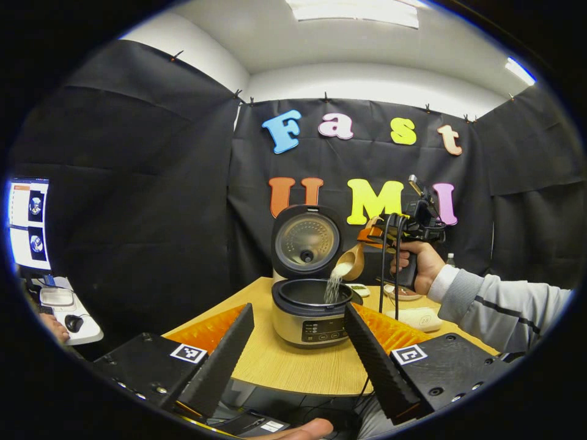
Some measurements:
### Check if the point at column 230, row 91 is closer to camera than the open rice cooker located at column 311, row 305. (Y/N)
N

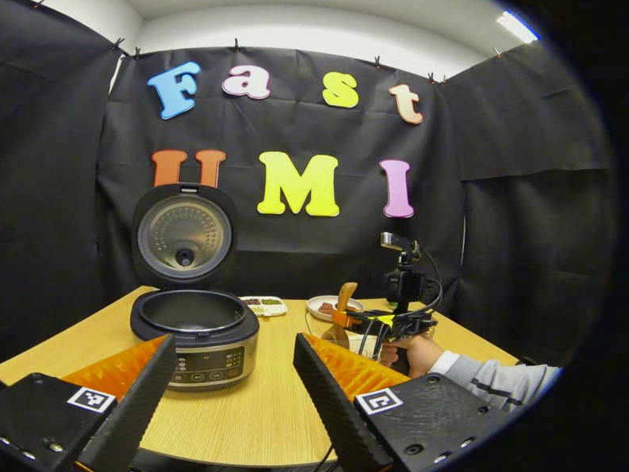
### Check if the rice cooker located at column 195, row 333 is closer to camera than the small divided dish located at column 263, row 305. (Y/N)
Y

